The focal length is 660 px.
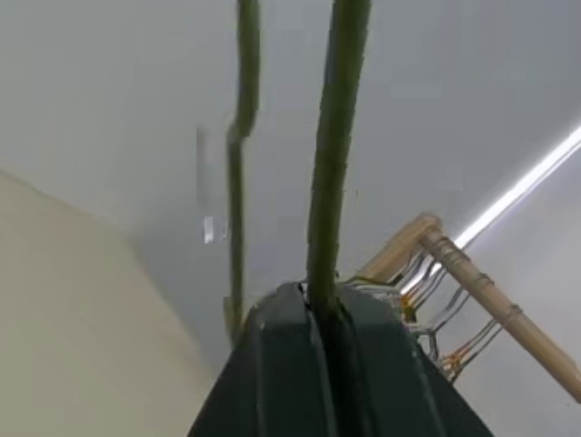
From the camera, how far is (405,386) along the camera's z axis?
0.07m

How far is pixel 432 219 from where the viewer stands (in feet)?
2.72

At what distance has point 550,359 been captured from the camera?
0.75m

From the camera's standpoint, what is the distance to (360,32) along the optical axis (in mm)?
73

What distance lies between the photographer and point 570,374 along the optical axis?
29.02 inches

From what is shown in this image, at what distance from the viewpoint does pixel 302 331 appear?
0.08 metres

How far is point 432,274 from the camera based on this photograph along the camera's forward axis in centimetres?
82.0

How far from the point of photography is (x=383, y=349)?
7.4cm

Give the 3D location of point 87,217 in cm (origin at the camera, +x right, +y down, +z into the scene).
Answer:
(-25.6, -0.1, 81.0)

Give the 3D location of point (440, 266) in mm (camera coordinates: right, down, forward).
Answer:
(183, 59, 816)

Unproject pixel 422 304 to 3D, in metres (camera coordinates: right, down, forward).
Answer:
(0.162, 0.107, 0.819)

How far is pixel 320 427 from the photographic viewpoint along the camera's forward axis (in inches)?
2.53
